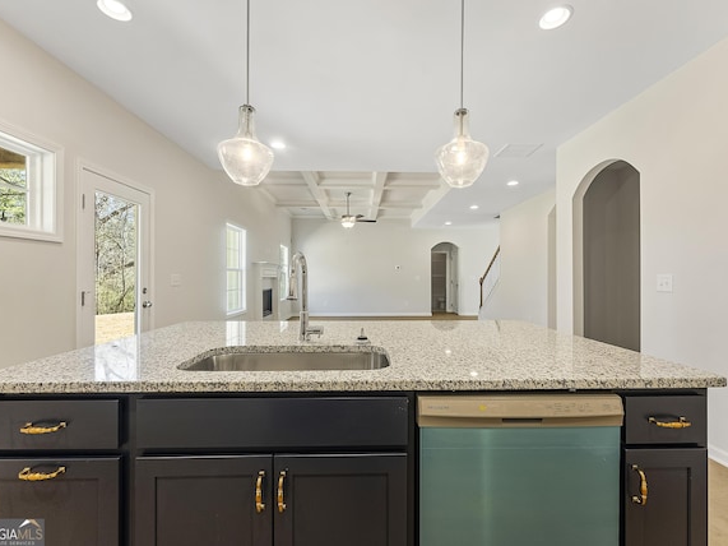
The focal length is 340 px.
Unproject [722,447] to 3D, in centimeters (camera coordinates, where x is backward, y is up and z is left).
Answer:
(-196, -104, -215)

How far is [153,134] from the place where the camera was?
335cm

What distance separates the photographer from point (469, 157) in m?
1.86

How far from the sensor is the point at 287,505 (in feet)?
3.15

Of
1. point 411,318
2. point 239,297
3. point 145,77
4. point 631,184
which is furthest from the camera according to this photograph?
point 411,318

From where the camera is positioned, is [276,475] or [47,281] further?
[47,281]

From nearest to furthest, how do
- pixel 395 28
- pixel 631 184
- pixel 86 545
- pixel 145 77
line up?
1. pixel 86 545
2. pixel 395 28
3. pixel 145 77
4. pixel 631 184

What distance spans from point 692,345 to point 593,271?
6.64 feet

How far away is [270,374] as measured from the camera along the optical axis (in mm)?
1033

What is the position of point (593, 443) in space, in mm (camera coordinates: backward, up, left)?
(-959, -494, -667)

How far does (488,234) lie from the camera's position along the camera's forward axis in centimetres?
951

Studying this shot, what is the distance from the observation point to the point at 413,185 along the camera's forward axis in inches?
228

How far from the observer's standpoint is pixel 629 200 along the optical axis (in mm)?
3913

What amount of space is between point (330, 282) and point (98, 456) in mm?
8481

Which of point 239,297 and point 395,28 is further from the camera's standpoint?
point 239,297

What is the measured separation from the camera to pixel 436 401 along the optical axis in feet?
3.15

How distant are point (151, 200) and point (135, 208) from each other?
21 cm

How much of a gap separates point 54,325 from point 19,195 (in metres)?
0.85

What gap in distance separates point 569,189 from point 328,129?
2.55 m

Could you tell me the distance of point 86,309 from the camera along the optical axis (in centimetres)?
254

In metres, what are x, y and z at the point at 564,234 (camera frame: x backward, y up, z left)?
(-3.49, 0.41, -2.12)

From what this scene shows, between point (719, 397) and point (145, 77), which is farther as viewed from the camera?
point (145, 77)

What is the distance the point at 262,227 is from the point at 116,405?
237 inches
